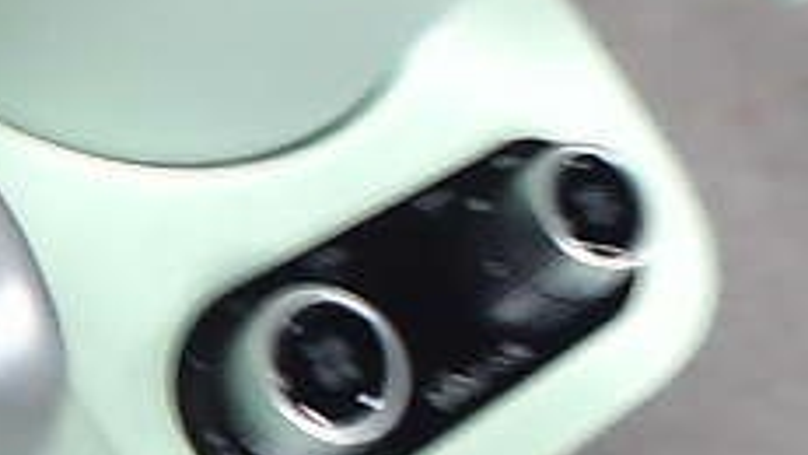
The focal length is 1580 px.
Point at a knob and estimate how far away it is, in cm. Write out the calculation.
Position in the image: (316, 362)
Edge pixels: (225, 378), (410, 378)
Apparent size = 410 − 225 = 185 px
Actual size ≈ 3.7 cm
Depth = focal length × actual size ÷ apparent size = 1580 × 3.7 ÷ 185 = 31.6 cm
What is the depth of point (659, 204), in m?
0.40
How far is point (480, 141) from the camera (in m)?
0.38
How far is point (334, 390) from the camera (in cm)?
31.4
